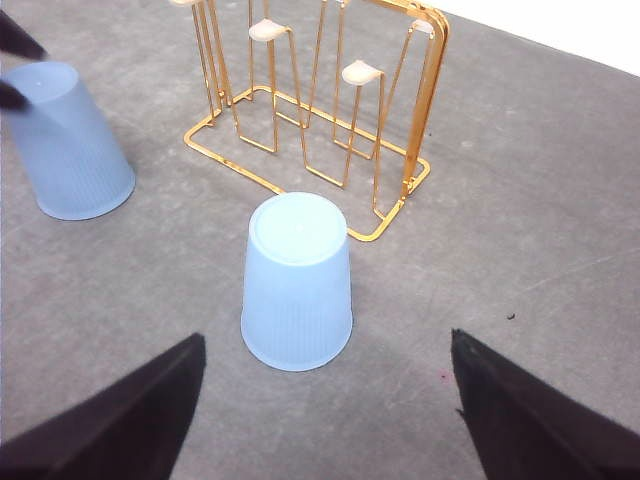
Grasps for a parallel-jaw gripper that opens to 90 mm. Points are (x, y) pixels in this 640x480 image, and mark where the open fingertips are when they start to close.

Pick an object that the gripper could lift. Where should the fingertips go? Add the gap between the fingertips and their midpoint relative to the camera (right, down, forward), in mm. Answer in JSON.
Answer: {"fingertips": [[230, 269], [362, 271]], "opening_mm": 81, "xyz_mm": [-19, 20, 278]}

